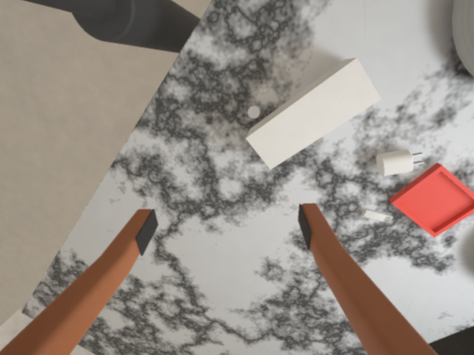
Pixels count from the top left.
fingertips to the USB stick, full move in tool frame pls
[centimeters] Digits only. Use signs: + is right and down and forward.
[+21.6, +16.2, +19.3]
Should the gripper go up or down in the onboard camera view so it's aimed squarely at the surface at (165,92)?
up
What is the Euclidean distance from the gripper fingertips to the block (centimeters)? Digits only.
19.9
